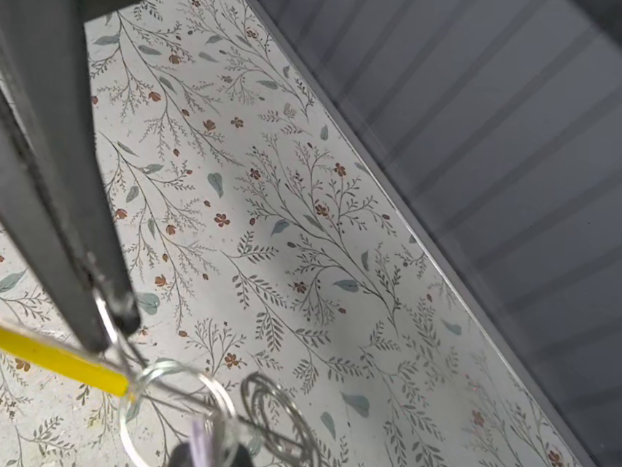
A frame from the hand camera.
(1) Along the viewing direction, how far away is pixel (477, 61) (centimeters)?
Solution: 59
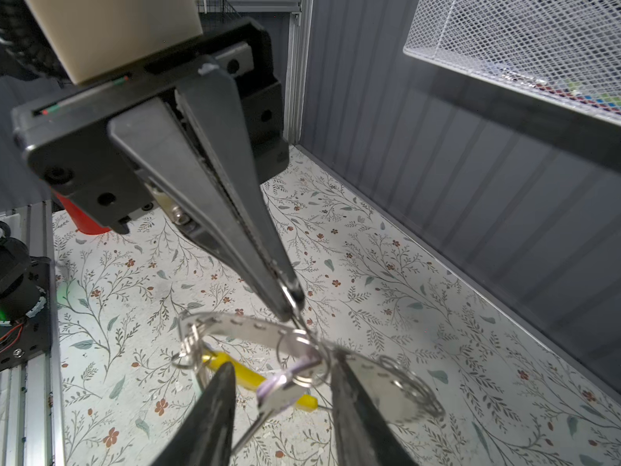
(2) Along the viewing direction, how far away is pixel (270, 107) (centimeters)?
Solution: 13
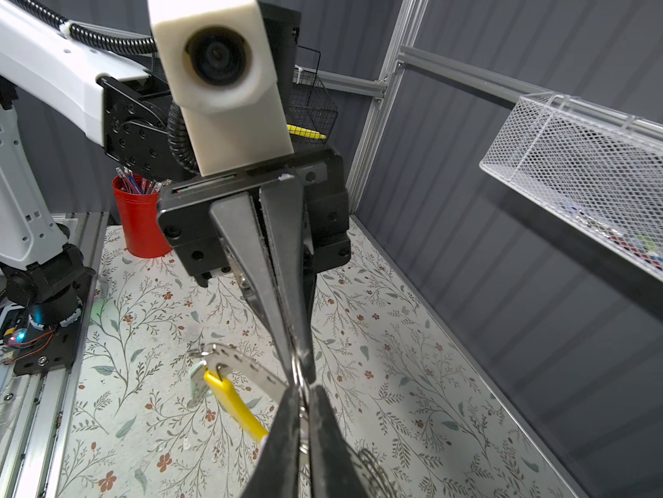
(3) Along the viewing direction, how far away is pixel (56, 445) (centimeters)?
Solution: 34
